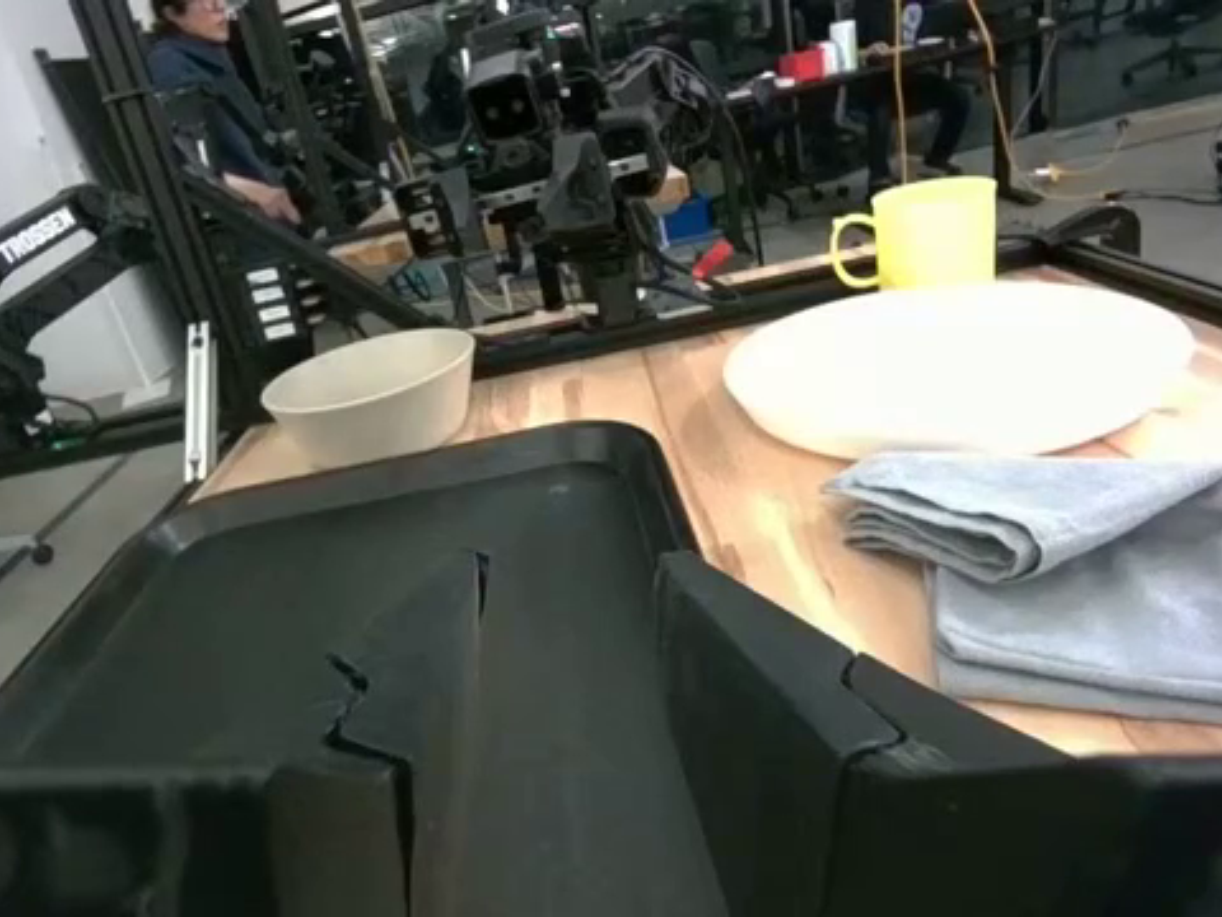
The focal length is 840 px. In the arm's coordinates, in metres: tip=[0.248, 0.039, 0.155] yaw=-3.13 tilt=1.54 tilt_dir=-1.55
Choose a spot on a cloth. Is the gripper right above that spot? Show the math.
Cloth: pixel (1111, 599)
Where the gripper would land: below the picture
Offset right in the picture: about 0.182 m
Offset up in the picture: about 0.179 m
Picture right, in the arm's axes = (cos(yaw), sin(yaw)) = (cos(-3.13), sin(-3.13)) = (-1.000, -0.012)
Picture up, in the arm's axes = (-sin(yaw), cos(yaw)) = (0.012, -1.000)
Move = offset right * picture right + offset up * picture up = 0.182 * (-1.000, -0.012) + 0.179 * (0.012, -1.000) = (-0.180, -0.181) m
New position = tip + move = (0.248, 0.039) + (-0.180, -0.181) = (0.068, -0.142) m
Length of the move = sqrt((-0.180)^2 + (-0.181)^2) = 0.255 m
Lined up (within 0.02 m)? 0.255 >= 0.02, so no
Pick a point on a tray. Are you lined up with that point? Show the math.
Tray: pixel (171, 676)
Where the gripper would land: below the picture
Offset right in the picture: about -0.234 m
Offset up in the picture: about 0.262 m
Picture right, in the arm's axes = (cos(yaw), sin(yaw)) = (cos(-3.13), sin(-3.13)) = (-1.000, -0.012)
Picture up, in the arm's axes = (-sin(yaw), cos(yaw)) = (0.012, -1.000)
Move = offset right * picture right + offset up * picture up = -0.234 * (-1.000, -0.012) + 0.262 * (0.012, -1.000) = (0.237, -0.259) m
New position = tip + move = (0.248, 0.039) + (0.237, -0.259) = (0.485, -0.220) m
Length of the move = sqrt(0.237^2 + (-0.259)^2) = 0.351 m
Lined up (within 0.02 m)? 0.351 >= 0.02, so no
